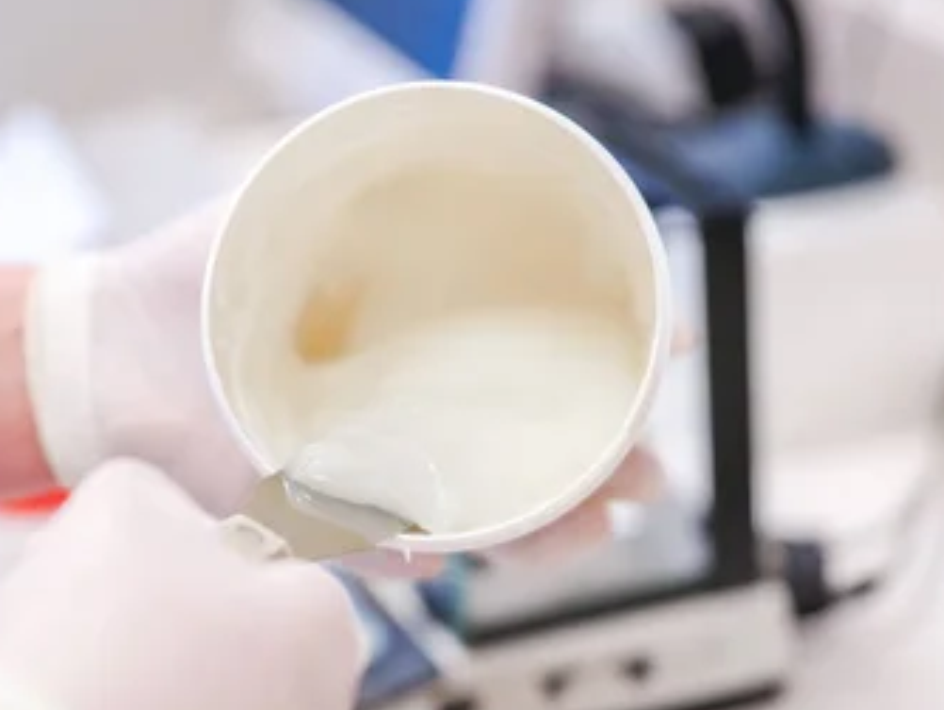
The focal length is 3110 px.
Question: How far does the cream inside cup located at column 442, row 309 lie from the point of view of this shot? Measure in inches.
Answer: 29.1 inches.

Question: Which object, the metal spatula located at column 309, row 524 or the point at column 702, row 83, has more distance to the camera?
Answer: The point at column 702, row 83.

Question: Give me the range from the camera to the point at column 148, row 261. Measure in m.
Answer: 0.779 meters.

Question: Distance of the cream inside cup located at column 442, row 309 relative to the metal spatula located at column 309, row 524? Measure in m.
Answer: 0.084 meters.

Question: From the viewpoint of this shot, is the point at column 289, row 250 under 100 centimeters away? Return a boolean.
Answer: True

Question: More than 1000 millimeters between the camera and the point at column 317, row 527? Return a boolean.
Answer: False

